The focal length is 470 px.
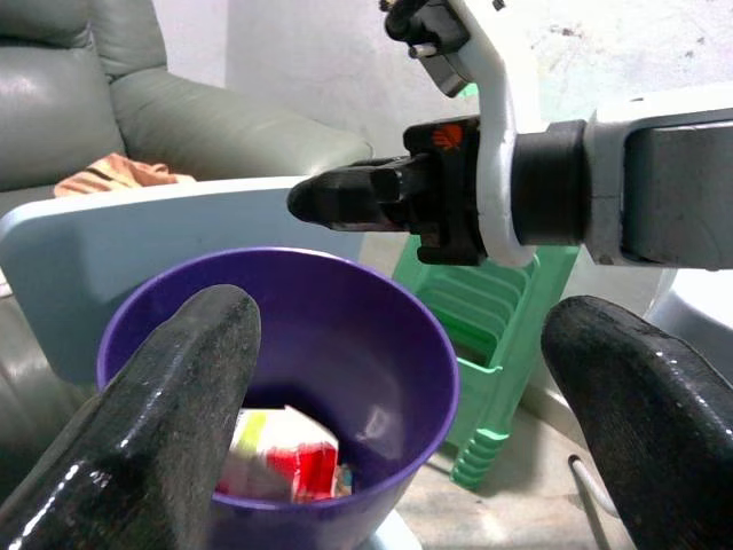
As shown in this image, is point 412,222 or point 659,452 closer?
point 659,452

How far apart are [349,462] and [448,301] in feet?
1.29

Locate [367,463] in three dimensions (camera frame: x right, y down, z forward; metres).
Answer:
(-0.006, 0.210, 0.520)

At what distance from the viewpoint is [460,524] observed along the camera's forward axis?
90.6 cm

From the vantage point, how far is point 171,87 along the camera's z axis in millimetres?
971

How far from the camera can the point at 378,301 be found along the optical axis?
1.613 feet

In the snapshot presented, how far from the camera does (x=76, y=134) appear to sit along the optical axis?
88.8 cm

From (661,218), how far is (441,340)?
30.2 cm

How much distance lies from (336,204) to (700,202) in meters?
0.13

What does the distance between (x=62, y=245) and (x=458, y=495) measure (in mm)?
851

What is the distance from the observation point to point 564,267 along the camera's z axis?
76.2cm

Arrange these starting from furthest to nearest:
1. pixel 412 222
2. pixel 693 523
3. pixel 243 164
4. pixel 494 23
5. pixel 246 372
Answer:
pixel 243 164 → pixel 412 222 → pixel 494 23 → pixel 246 372 → pixel 693 523

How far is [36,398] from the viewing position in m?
0.50

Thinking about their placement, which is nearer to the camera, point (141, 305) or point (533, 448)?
point (141, 305)

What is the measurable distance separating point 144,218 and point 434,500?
79.2 centimetres

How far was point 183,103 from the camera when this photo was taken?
0.93 m

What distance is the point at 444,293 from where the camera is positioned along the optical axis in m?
0.86

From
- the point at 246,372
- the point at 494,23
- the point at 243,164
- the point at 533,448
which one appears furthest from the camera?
the point at 533,448

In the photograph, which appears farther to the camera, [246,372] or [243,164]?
[243,164]

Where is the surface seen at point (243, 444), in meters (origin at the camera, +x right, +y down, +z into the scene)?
(-0.137, 0.179, 0.493)

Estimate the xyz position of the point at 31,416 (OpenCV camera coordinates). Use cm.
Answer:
(-36.8, 15.2, 49.9)

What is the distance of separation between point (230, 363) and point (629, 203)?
116 mm

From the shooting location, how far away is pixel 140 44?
1006 mm
